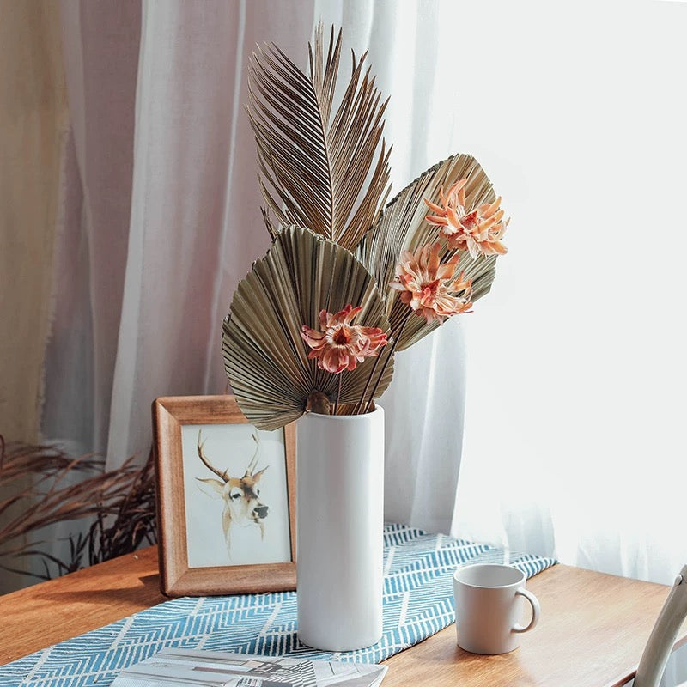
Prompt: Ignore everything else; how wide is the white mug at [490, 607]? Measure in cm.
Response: I'd put it at 9.2 centimeters.

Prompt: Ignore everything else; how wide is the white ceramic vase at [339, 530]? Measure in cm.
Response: I'd put it at 9.4 centimeters.

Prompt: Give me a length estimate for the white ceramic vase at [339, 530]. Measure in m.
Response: I'd put the white ceramic vase at [339, 530] at 0.261 meters.

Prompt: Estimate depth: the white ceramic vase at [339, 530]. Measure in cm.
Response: Around 161.3 centimeters.

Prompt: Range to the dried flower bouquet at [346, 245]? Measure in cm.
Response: Somewhere near 170.7 centimeters.

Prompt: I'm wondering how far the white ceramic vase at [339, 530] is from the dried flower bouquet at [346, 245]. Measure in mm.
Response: My estimate is 337 millimeters.

